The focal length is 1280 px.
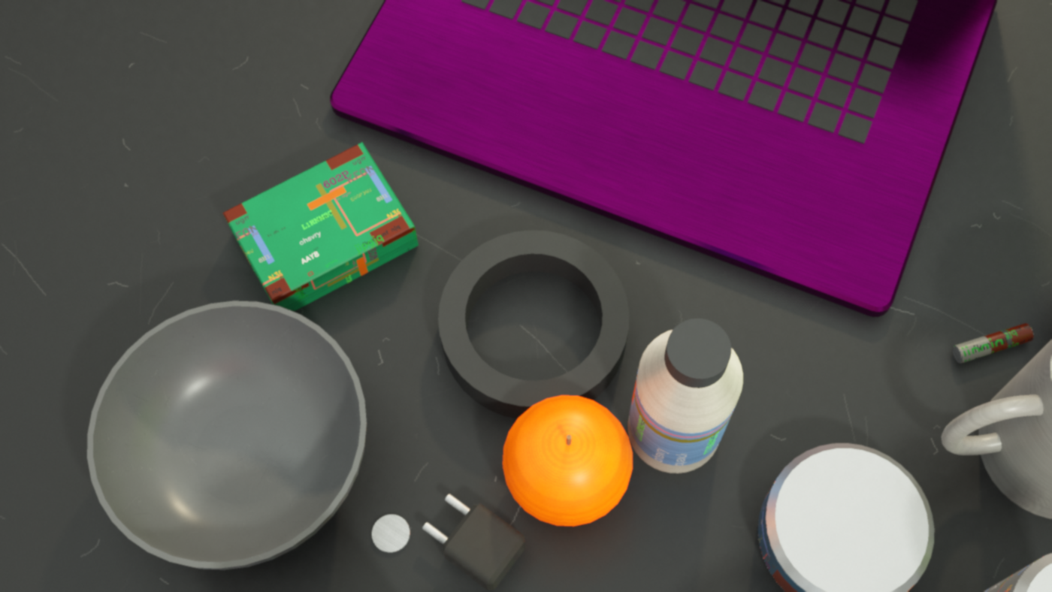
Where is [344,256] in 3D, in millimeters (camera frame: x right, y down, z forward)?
(-102, -22, 718)

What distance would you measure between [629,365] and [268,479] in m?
0.21

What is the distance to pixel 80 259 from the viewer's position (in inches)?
29.50

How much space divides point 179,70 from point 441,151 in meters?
0.18

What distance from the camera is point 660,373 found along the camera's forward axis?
0.61 meters

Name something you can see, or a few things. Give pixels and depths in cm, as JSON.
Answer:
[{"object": "coin", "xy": [391, 533], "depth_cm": 68.1}, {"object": "battery", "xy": [993, 342], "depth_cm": 71.1}]

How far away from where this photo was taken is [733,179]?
752 millimetres

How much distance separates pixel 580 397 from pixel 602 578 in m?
0.10

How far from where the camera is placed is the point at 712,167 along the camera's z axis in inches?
29.74

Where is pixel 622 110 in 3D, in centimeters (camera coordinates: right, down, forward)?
(5.8, -11.2, 77.2)

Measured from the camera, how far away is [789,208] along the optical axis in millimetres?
744

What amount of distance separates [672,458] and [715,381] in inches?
3.41

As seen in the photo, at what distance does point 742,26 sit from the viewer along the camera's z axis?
31.29 inches

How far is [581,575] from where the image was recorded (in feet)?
2.21

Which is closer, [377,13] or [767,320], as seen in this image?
[767,320]

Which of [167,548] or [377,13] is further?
[377,13]

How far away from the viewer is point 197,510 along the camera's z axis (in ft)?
2.24

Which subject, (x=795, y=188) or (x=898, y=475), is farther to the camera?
(x=795, y=188)
